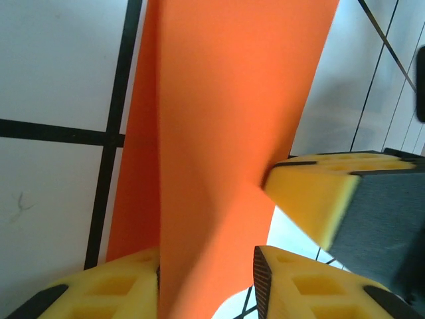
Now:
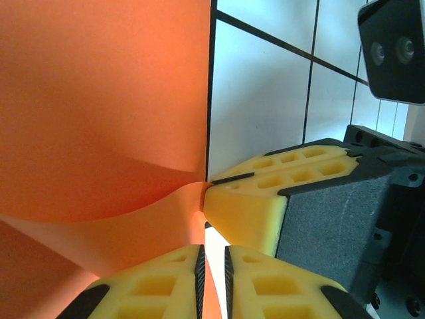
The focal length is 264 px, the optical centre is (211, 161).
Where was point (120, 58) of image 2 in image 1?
out of view
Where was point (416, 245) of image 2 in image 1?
out of view
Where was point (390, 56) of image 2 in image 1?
out of view
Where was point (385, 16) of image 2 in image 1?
out of view
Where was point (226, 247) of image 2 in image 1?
on the gripper
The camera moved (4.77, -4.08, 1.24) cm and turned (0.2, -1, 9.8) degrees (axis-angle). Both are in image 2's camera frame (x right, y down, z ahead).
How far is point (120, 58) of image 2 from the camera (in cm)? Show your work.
In image 1: out of view, so can't triangulate
Depth by eye ≈ 9.0 cm
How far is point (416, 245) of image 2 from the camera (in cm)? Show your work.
In image 1: out of view, so can't triangulate
Depth by eye ≈ 9.9 cm
